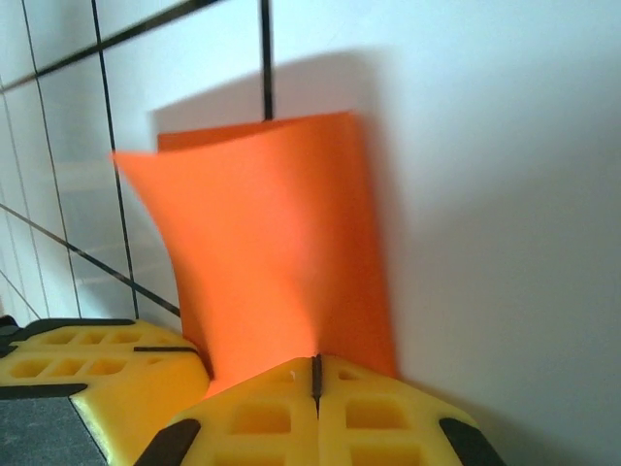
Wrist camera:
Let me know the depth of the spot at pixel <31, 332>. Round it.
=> 15 cm
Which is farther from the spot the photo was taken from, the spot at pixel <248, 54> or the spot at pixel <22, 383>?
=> the spot at pixel <22, 383>
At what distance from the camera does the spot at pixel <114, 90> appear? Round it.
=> 15 cm
